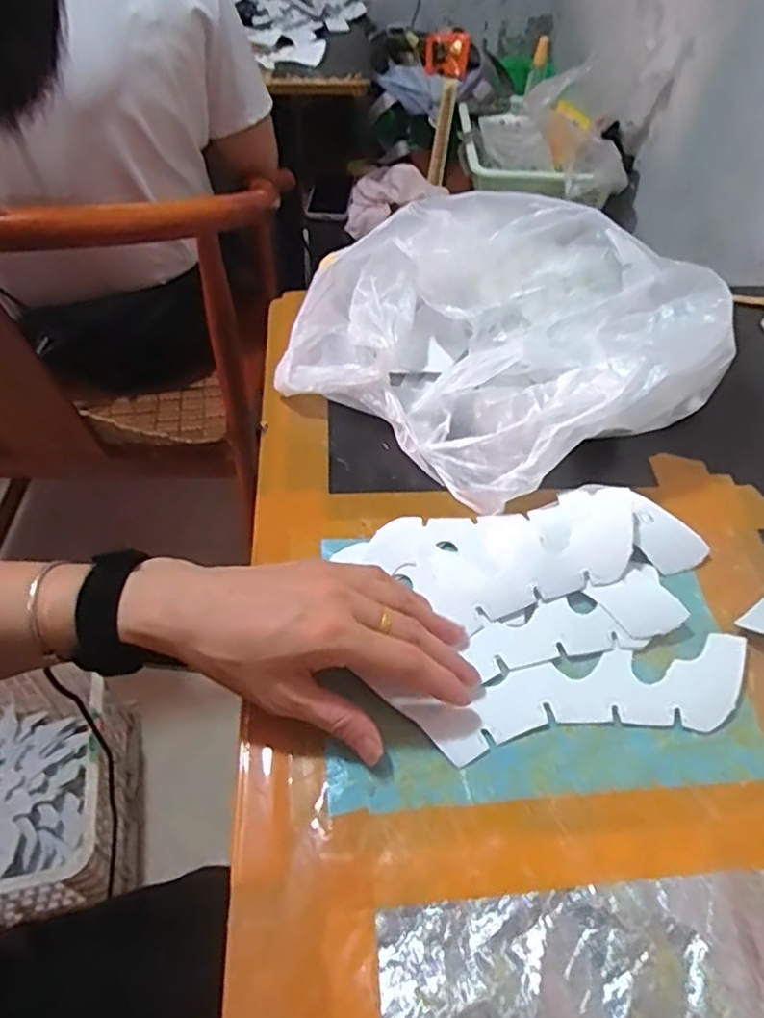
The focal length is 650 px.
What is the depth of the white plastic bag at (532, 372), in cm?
50.8
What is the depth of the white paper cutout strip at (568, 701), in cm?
36.8
